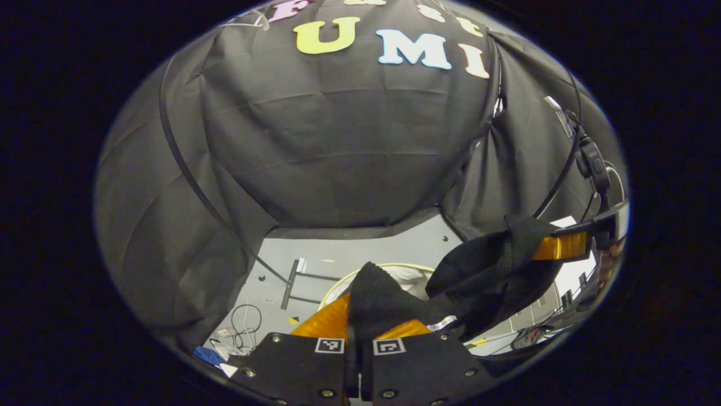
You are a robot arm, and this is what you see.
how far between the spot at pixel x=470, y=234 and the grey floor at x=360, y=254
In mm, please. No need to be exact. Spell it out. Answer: seven hundred twenty-three millimetres
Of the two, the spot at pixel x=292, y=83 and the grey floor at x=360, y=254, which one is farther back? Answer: the grey floor at x=360, y=254
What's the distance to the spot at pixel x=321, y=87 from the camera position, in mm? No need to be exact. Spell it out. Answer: five hundred seventy-three millimetres
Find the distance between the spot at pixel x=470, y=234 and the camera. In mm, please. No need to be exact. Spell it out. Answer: one thousand eight millimetres
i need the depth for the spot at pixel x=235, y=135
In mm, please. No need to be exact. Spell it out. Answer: six hundred fifty-three millimetres
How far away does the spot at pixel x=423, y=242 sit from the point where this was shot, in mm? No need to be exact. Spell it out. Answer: one thousand thirty-one millimetres
